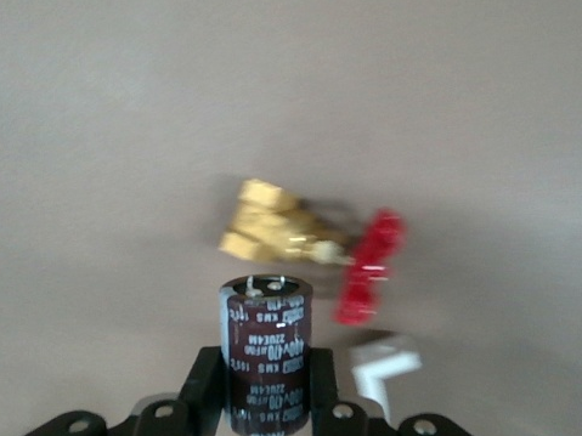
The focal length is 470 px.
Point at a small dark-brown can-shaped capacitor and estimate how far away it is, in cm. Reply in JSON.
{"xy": [265, 356], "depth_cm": 14.4}
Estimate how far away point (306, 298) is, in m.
0.151
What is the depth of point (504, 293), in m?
0.229
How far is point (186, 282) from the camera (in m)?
0.226
